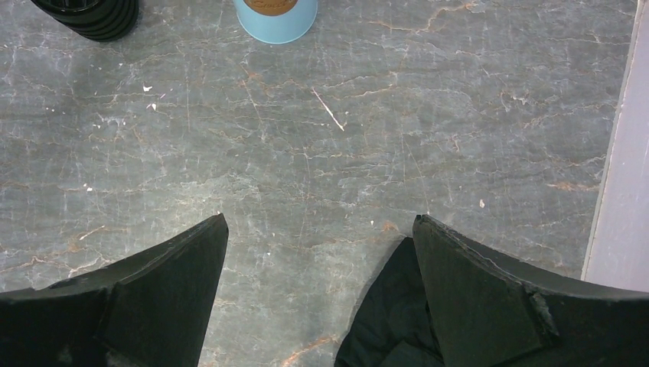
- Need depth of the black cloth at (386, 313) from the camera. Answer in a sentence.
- Along the camera's viewing axis, the black cloth at (386, 313) is 14.1in out.
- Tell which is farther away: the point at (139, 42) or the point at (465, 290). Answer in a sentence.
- From the camera's viewpoint, the farther of the point at (139, 42) and the point at (465, 290) is the point at (139, 42).
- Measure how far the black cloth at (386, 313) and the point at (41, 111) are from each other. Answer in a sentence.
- The distance separating the black cloth at (386, 313) and the point at (41, 111) is roughly 19.1in.
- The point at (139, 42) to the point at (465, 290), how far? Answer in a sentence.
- In the real scene, the point at (139, 42) and the point at (465, 290) are separated by 18.8in, point to point.
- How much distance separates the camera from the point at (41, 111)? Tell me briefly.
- Measured from the camera, the point at (41, 111) is 16.2in away.
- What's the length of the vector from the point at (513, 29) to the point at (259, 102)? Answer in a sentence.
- The direct distance between the point at (513, 29) and the point at (259, 102) works out to 14.0in.
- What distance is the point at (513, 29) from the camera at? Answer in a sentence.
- The camera sees the point at (513, 29) at a depth of 17.4in.
